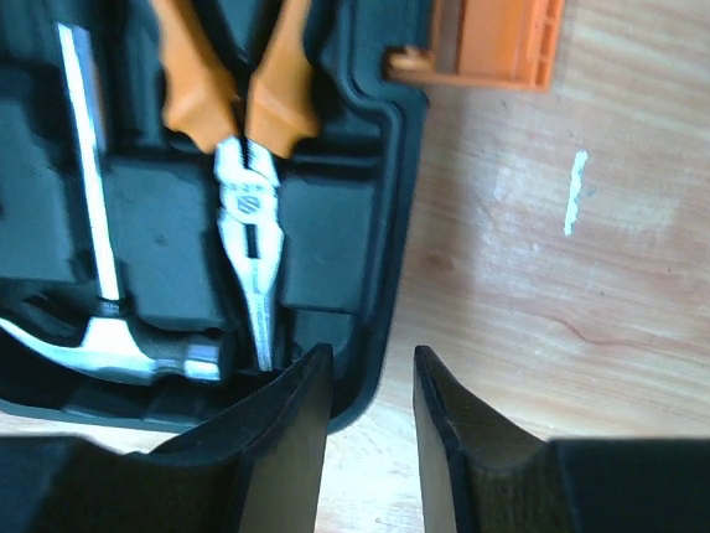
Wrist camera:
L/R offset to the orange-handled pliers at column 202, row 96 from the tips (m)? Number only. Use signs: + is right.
-0.042
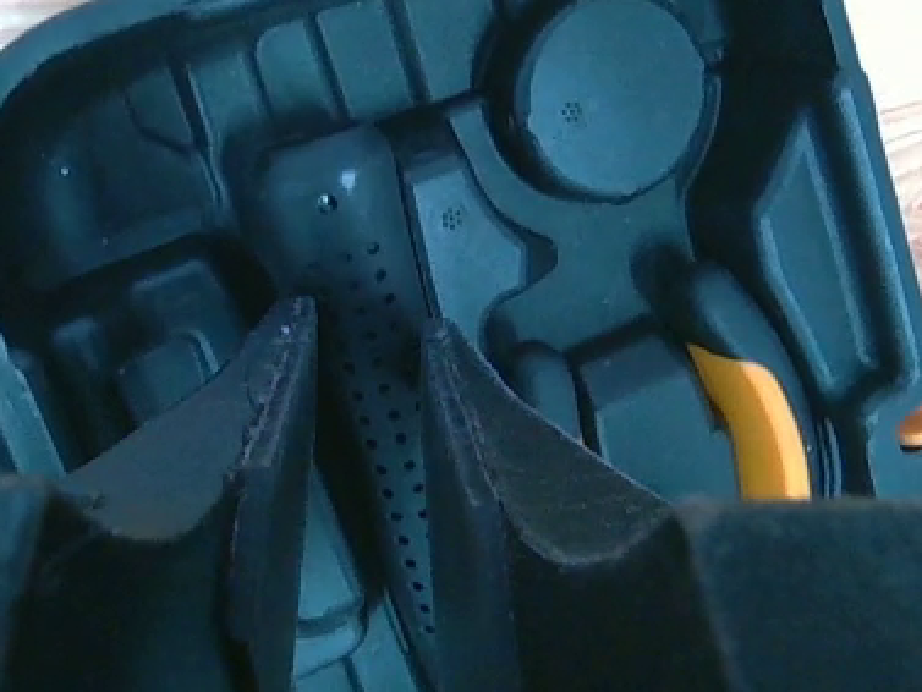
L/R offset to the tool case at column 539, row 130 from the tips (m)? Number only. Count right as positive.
0.027
